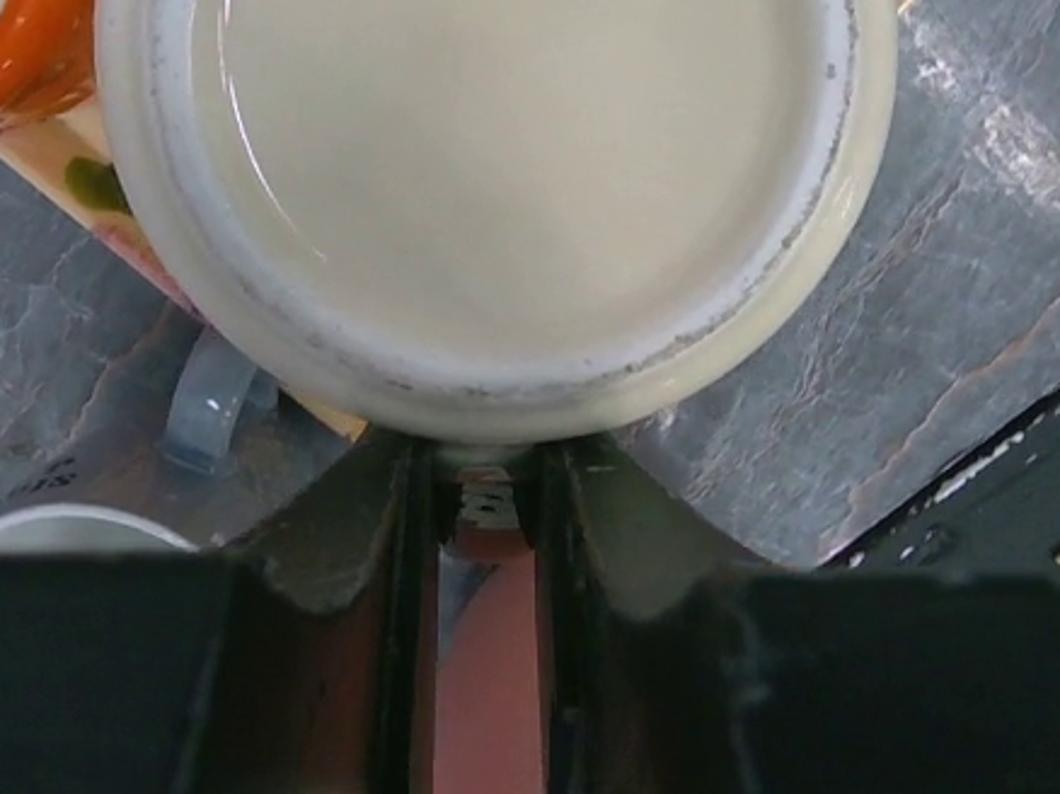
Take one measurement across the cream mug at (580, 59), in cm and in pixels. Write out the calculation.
Actual size ~ 7.8 cm
Edges: (98, 59), (894, 59)
Size in the image = 894 - 98 = 796 px
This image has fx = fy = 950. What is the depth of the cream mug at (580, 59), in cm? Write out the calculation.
Distance = focal length * actual size / size in the image = 950 * 7.8 / 796 = 9.3 cm
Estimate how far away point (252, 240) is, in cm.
9.3
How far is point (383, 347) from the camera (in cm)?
9.5
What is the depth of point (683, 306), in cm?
9.6
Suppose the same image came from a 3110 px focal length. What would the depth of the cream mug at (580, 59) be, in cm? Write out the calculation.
Distance = focal length * actual size / size in the image = 3110 * 7.8 / 796 = 30.5 cm
